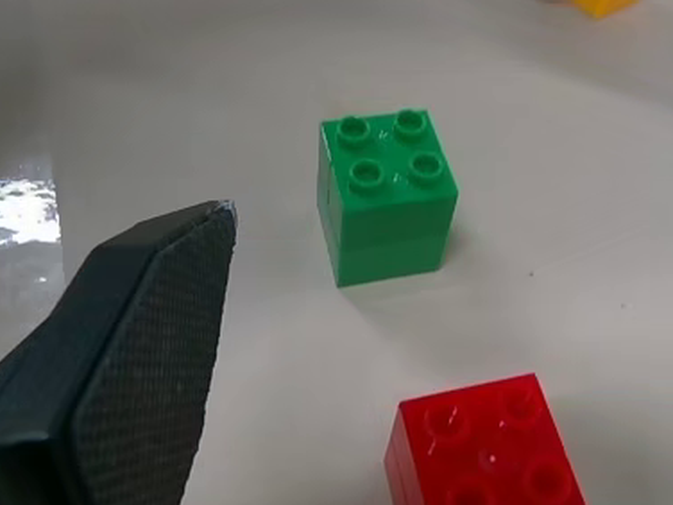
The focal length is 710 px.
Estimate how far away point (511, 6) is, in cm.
28.5
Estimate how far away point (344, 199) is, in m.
0.17
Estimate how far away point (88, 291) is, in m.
0.07
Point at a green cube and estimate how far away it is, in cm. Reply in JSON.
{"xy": [387, 187], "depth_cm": 17.8}
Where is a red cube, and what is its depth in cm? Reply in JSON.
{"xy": [482, 482], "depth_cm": 13.5}
